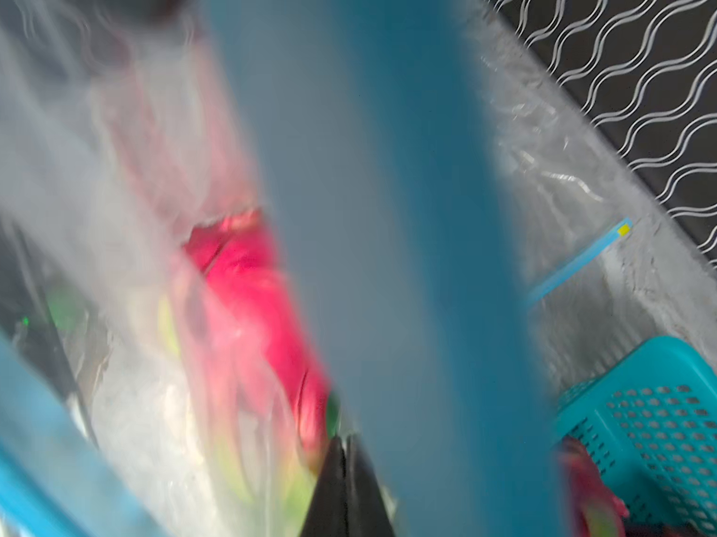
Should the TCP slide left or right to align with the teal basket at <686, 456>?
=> Right.
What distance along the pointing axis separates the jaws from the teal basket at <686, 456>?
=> ~13.2 cm.
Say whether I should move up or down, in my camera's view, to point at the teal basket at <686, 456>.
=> Down.
